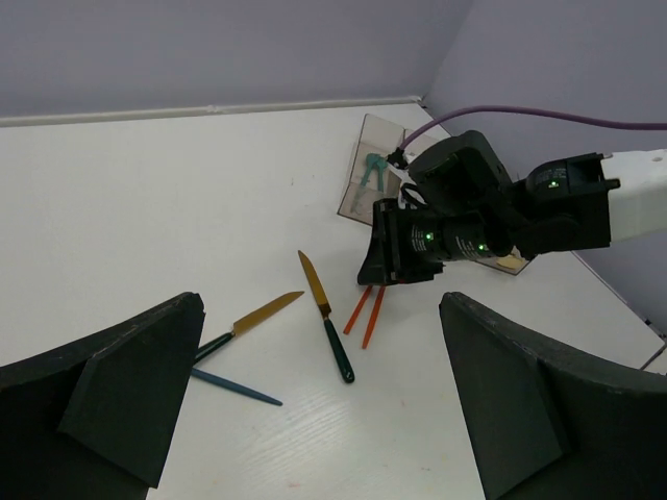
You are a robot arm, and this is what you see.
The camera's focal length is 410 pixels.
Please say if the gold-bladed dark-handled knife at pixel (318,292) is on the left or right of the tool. Left
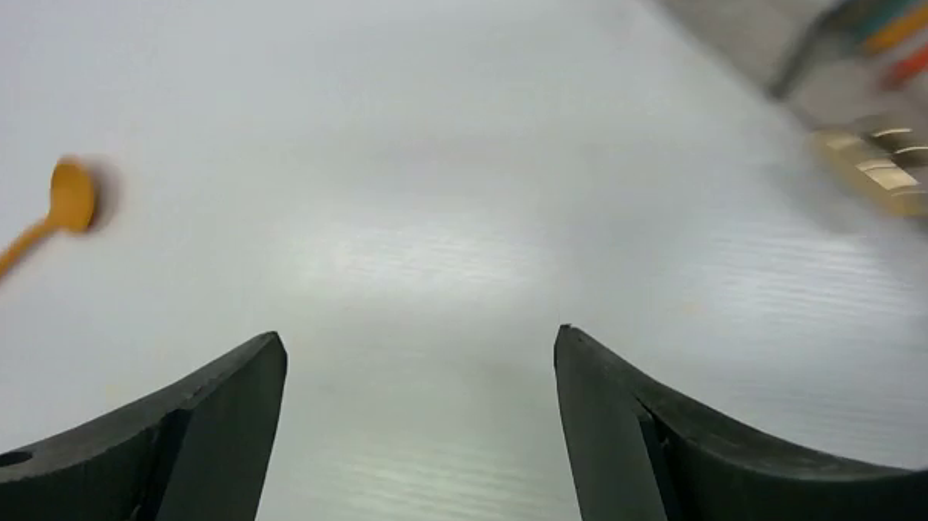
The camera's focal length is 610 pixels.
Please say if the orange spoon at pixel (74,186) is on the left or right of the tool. Left
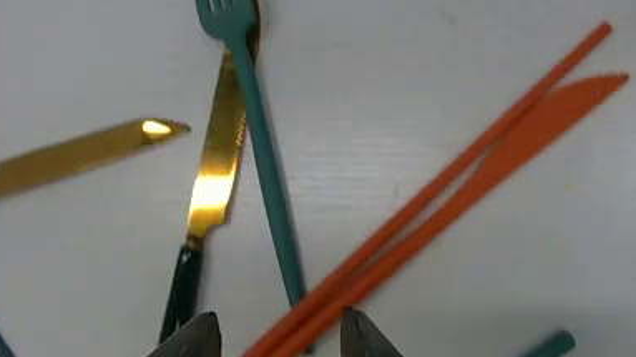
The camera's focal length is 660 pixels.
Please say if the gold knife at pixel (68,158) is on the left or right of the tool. Left
